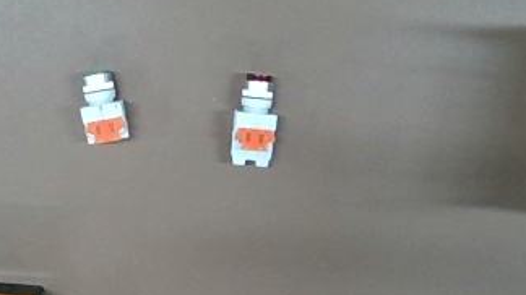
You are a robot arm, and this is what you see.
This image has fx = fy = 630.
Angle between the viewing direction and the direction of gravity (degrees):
11
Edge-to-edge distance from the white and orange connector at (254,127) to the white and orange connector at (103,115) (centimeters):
9
